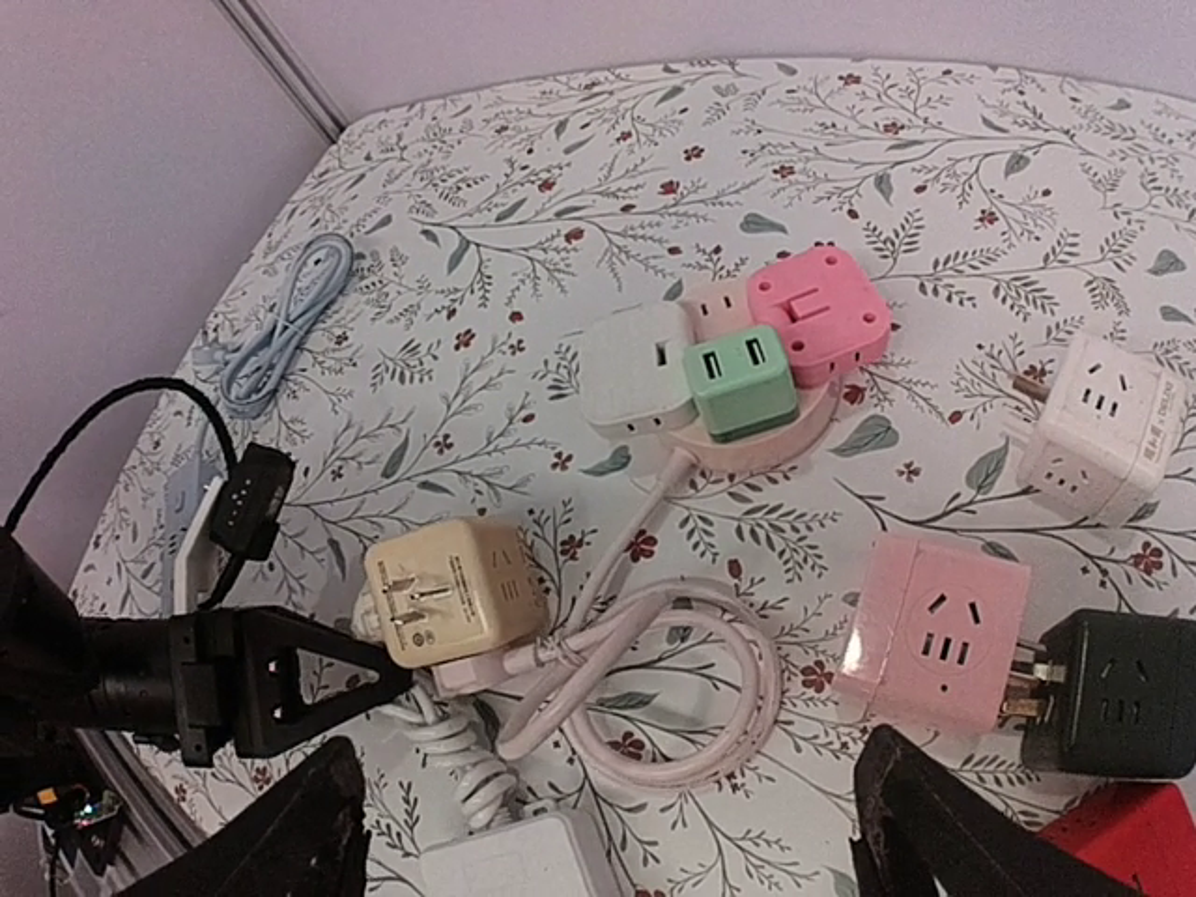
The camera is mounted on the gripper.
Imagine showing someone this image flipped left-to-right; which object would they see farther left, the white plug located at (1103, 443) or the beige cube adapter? The white plug
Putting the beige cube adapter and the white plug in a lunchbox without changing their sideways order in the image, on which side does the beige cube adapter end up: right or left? Left
